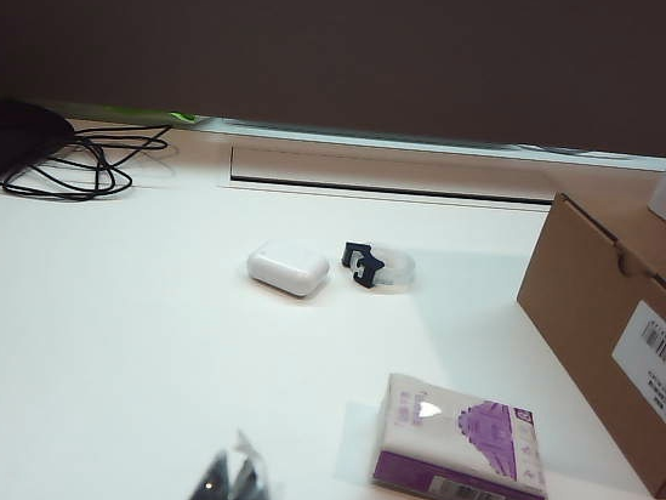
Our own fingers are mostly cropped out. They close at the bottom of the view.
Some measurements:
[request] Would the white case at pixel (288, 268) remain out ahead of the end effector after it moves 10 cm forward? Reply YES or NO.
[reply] YES
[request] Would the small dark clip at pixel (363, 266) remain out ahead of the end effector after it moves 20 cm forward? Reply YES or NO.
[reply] YES
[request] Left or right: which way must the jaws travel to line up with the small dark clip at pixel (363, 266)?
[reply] right
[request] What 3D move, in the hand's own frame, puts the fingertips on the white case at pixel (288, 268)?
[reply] right by 0.7 cm, down by 11.6 cm, forward by 27.6 cm
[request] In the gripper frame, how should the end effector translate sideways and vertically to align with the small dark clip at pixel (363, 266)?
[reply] right by 6.3 cm, down by 12.4 cm
